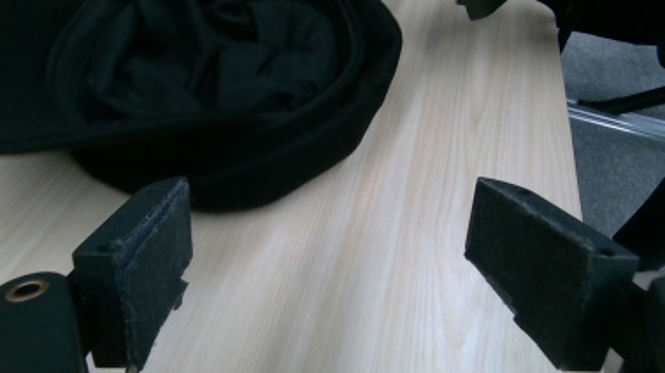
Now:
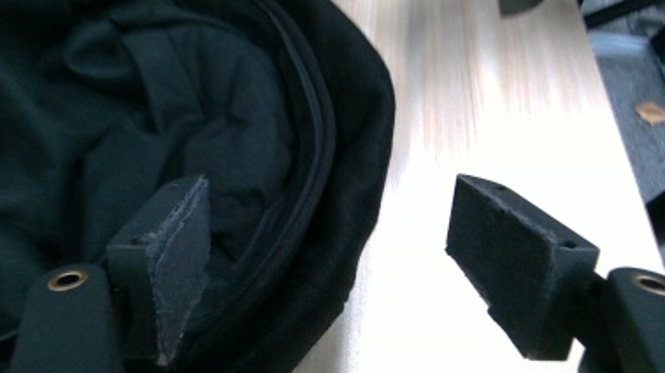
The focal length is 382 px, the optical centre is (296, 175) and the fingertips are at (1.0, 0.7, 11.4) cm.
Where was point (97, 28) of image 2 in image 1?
out of view
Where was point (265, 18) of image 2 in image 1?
out of view
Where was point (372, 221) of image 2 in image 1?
[379, 102]
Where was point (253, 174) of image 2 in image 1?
[312, 74]
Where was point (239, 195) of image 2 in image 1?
[302, 84]
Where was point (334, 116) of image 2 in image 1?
[364, 48]
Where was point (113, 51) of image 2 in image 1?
[239, 9]
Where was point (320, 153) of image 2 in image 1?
[353, 62]
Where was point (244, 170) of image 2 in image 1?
[307, 72]
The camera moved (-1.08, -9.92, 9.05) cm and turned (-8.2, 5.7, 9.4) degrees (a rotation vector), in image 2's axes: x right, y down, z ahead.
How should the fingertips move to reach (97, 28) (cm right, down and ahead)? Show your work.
Same point in image 1: out of view, so can't triangulate
Estimated depth ≈ 17.3 cm
Right of the camera = (x - centre x) * depth / focal length = (97 - 296) * 17.3 / 382 = -9.0 cm
Down from the camera = (y - centre y) * depth / focal length = (28 - 175) * 17.3 / 382 = -6.7 cm
From the fingertips = (right, down, depth) - fingertips = (-9.0, -6.7, 17.3) - (1.0, 0.7, 11.4) = (-10.0, -7.4, 5.9) cm
Between the fingers? no
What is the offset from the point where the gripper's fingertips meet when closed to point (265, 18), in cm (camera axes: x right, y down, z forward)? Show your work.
Same point in image 1: out of view, so can't triangulate
Estimated depth ≈ 17.1 cm
Right of the camera = (x - centre x) * depth / focal length = (265 - 296) * 17.1 / 382 = -1.4 cm
Down from the camera = (y - centre y) * depth / focal length = (18 - 175) * 17.1 / 382 = -7.0 cm
From the fingertips = (right, down, depth) - fingertips = (-1.4, -7.0, 17.1) - (1.0, 0.7, 11.4) = (-2.4, -7.7, 5.7) cm
Between the fingers? no
